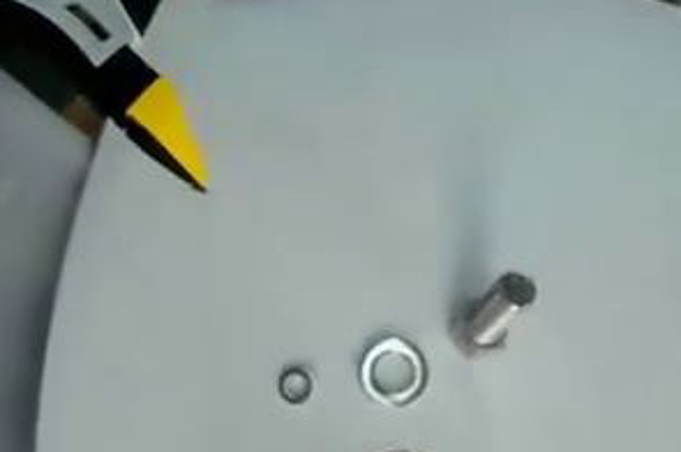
Prompt: Which way, left or right, should the small washer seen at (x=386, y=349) be dragged across the image to reach the large silver metal bolt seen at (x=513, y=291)?
Response: right

Prompt: Looking at this image, is the small washer too wide for a gripper whose fingers open to 0.057m? Reply YES or NO.
Response: NO

